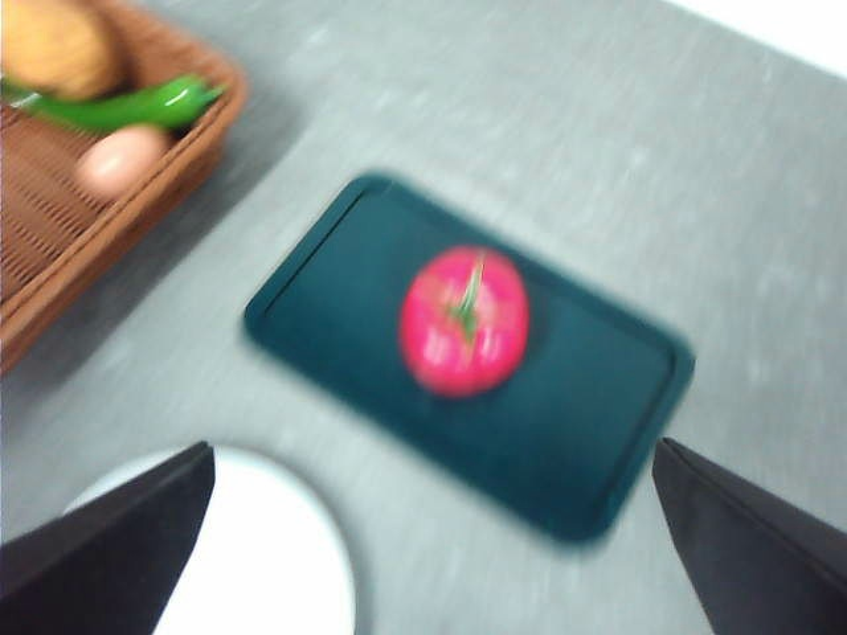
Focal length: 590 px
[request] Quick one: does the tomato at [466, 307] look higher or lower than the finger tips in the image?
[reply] higher
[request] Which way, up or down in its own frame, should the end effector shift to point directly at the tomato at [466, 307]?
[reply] down
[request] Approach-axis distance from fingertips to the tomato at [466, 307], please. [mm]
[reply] 205
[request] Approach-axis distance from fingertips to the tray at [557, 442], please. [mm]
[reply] 210
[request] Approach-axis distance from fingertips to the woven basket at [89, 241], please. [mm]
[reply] 235
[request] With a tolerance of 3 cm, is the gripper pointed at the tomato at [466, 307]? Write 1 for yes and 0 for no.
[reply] 0
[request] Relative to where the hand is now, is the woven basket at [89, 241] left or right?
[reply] left
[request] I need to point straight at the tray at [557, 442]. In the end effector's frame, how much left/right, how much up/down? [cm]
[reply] 7.6 right, then 13.4 down
